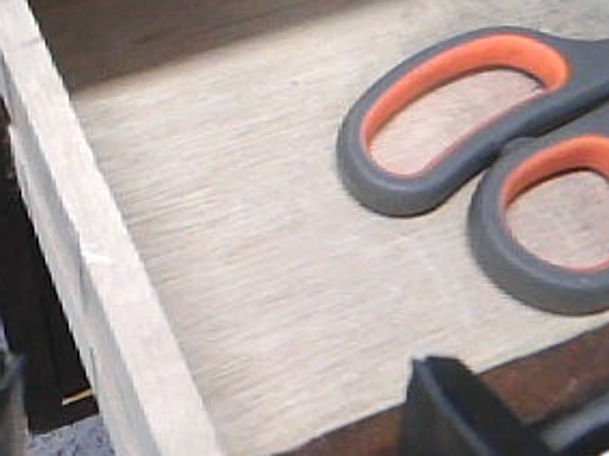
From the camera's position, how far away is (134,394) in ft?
0.509

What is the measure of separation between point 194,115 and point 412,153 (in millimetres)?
55

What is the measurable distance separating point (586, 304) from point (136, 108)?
0.116 meters

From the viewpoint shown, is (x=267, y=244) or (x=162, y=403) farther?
(x=267, y=244)

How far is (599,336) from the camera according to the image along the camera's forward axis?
0.160 m

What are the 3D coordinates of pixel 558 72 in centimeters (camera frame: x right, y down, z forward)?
(6.4, -4.0, 27.4)

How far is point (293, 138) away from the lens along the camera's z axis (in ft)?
0.875

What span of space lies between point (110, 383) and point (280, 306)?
0.217ft

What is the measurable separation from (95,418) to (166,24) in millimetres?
143

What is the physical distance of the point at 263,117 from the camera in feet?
0.885

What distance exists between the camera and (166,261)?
0.797ft

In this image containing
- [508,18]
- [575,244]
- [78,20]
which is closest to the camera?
[575,244]

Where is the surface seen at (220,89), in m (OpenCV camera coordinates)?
(-0.022, -0.036, 0.273)

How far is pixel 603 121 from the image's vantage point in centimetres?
26.4

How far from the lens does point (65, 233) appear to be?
0.186m

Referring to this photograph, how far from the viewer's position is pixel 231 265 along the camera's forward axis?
24.4cm

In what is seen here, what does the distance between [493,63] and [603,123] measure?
0.034m

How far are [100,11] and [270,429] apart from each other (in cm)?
12.5

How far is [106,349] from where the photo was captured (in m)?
0.173

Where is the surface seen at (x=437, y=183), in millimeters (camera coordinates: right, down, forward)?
(31, -11, 252)

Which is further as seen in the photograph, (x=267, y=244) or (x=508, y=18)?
(x=508, y=18)

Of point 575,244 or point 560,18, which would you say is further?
point 560,18

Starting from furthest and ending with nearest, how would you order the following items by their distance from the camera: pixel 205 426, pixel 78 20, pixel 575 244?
pixel 78 20 > pixel 575 244 > pixel 205 426
